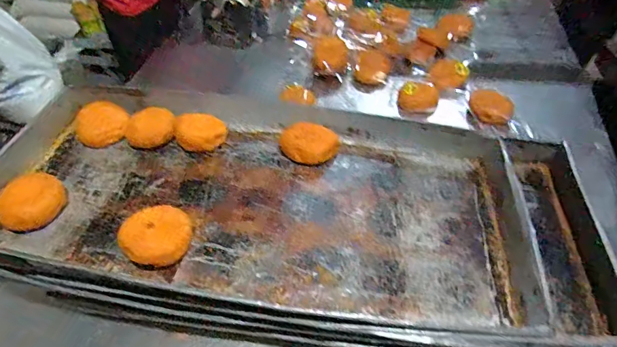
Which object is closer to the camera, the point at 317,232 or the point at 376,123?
the point at 317,232

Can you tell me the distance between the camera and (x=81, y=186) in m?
0.711

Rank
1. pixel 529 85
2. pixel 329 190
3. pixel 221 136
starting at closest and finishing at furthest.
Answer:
pixel 329 190 → pixel 221 136 → pixel 529 85

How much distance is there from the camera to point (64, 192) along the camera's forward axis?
69.4cm

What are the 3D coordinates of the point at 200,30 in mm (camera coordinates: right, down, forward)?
(-373, -490, 1378)

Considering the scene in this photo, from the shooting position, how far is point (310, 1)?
1353mm

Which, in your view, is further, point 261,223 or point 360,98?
point 360,98

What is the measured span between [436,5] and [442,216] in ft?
3.702

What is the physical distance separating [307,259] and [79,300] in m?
0.357

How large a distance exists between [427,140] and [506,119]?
314mm

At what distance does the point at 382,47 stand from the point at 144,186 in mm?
774

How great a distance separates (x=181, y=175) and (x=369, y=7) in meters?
0.983

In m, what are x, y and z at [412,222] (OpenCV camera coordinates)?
(0.177, 0.082, 0.678)

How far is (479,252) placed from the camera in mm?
639

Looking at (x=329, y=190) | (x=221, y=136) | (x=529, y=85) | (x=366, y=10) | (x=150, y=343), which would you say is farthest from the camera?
(x=366, y=10)

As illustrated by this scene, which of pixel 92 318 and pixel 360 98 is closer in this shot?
pixel 92 318

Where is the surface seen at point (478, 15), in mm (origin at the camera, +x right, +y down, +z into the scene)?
(564, -524, 1328)

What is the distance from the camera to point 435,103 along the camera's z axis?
40.53 inches

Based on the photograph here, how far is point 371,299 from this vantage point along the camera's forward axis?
1.865 feet

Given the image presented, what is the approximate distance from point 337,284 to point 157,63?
1.130 metres

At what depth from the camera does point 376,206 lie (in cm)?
68.8

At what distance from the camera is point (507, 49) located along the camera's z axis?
118.9 cm

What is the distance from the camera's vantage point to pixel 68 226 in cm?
65.3
